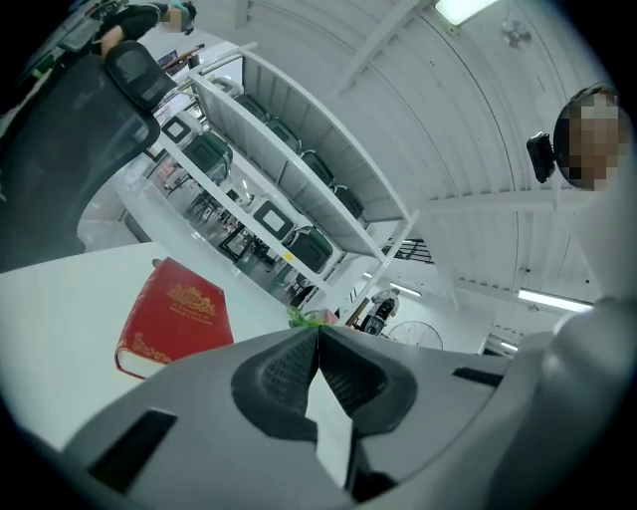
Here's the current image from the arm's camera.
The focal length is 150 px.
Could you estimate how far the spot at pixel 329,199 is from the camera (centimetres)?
88.0 centimetres
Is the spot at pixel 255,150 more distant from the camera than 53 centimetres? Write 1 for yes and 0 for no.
1
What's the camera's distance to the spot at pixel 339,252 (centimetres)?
165.3 centimetres
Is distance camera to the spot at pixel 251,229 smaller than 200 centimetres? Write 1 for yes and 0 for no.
1
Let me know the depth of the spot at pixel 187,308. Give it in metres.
0.225 metres
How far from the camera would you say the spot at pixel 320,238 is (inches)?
41.1 inches
